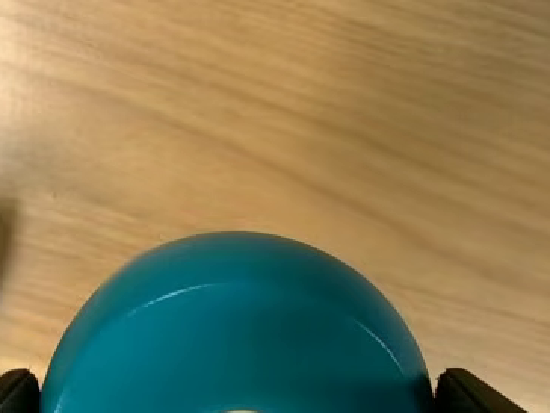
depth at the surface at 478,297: 25 cm
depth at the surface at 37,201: 22 cm
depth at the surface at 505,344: 26 cm
